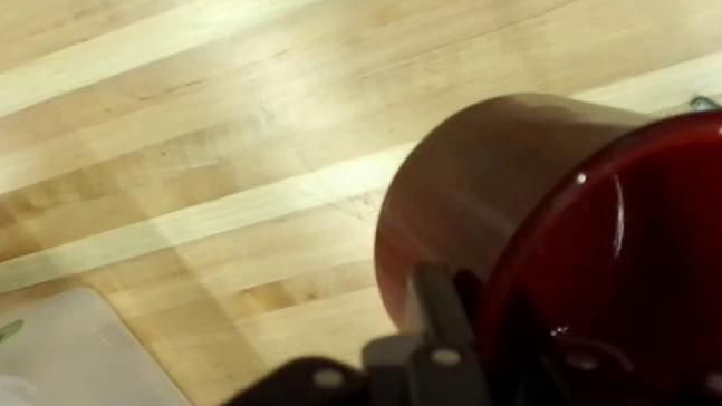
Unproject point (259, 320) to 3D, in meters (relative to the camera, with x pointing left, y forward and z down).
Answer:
(0.077, 0.617, 0.090)

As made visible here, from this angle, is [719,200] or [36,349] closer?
[719,200]

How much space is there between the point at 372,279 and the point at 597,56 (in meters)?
0.217

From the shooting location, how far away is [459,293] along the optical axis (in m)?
0.160

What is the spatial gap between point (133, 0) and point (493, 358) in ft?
1.306

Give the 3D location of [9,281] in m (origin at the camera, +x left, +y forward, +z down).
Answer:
(0.268, 0.611, 0.060)

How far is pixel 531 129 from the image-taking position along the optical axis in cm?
17.3

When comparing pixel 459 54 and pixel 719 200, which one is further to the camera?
pixel 459 54

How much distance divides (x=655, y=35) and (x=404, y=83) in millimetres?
144

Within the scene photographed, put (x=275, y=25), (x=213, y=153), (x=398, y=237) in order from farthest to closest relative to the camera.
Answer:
(x=213, y=153) → (x=275, y=25) → (x=398, y=237)

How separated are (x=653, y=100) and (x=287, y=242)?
0.254 m

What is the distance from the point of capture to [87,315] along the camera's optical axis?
1.946ft

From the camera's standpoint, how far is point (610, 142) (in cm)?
14.8

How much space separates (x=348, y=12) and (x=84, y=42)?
0.538 feet

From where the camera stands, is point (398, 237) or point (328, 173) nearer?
point (398, 237)

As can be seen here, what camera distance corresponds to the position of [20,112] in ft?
1.734

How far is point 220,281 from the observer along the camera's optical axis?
0.598 metres

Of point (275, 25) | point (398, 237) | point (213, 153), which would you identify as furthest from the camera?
point (213, 153)

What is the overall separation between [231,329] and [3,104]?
0.230m

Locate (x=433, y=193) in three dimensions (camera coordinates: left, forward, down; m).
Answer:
(-0.016, 0.182, -0.002)

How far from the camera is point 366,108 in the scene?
0.514m

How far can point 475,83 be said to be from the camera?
1.640 ft

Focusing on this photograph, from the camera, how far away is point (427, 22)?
18.90 inches
